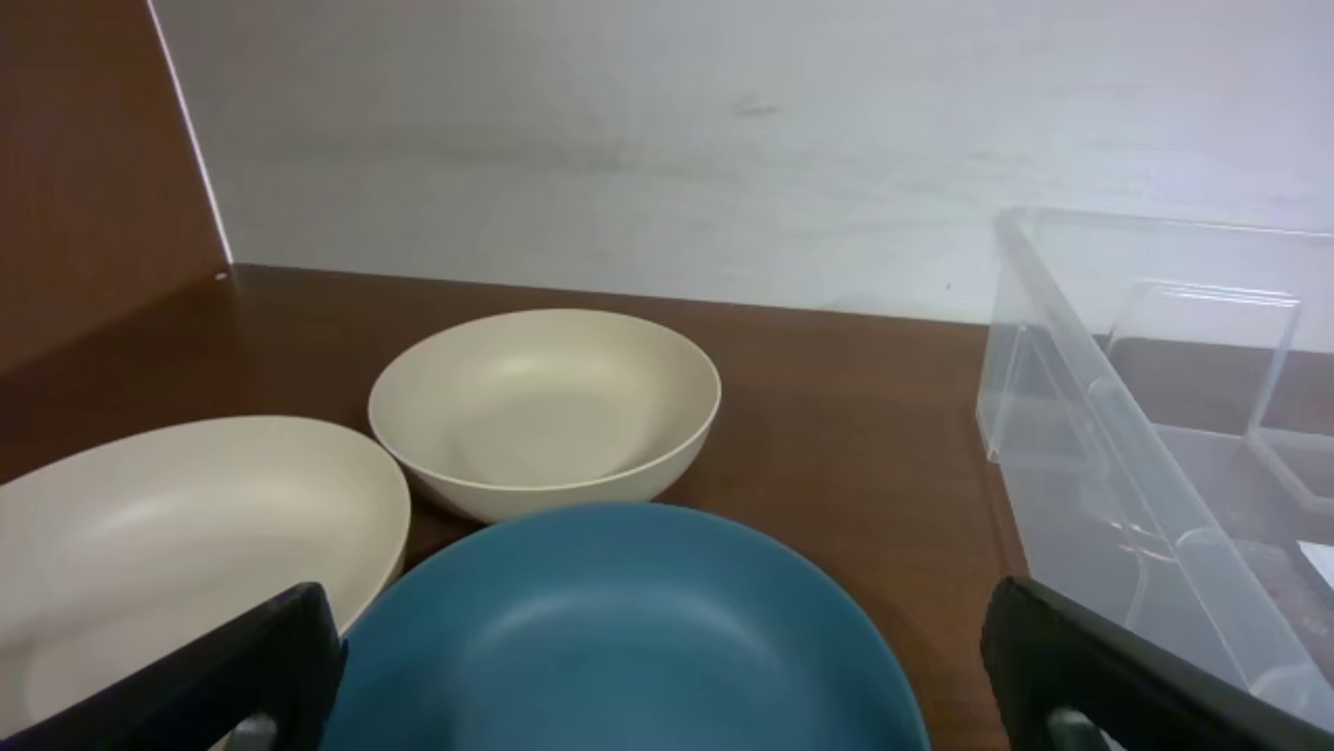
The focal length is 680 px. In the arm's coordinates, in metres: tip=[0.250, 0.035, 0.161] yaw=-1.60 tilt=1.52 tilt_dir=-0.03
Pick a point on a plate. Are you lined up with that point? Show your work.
Plate: pixel (628, 628)
Spot straight below the gripper: below the image
Gap right in the image ≈ -0.012 m
Gap up in the image ≈ 0.137 m
Image right, in the arm's axes = (cos(yaw), sin(yaw)) = (cos(-1.60), sin(-1.60)) = (-0.029, -1.000)
Image up, in the arm's axes = (-sin(yaw), cos(yaw)) = (1.000, -0.029)
Move = gap right × image right + gap up × image up = -0.012 × (-0.029, -1.000) + 0.137 × (1.000, -0.029) = (0.137, 0.008) m
Target = tip + move = (0.250, 0.035) + (0.137, 0.008) = (0.387, 0.043) m
Length of the move = √(0.137² + 0.008²) = 0.137 m
Lined up (within 0.02 m)? 0.137 ≥ 0.02, so no
